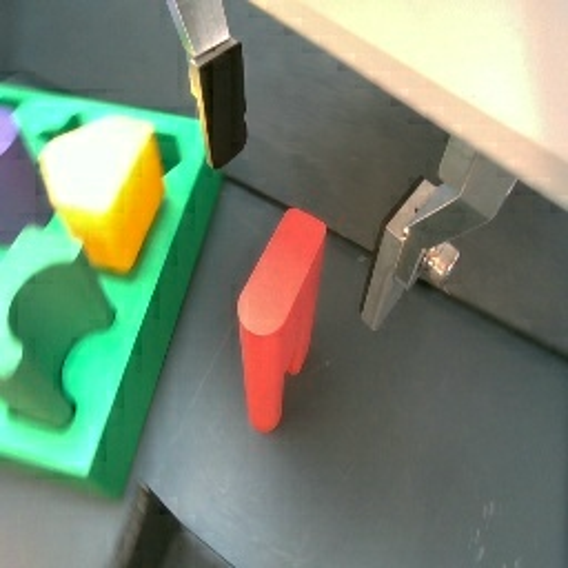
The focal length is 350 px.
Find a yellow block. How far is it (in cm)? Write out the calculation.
Position in the image: (103, 176)
Opposite edges: (58, 212), (160, 181)
Size in pixels = √((160 − 58)² + (212 − 181)²) = 107 px
Actual size ≈ 6.6 cm
Depth = focal length × actual size / size in pixels = 350 × 6.6 / 107 = 21.6 cm
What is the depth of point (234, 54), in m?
0.141
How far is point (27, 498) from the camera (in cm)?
21.4
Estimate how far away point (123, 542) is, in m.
0.149
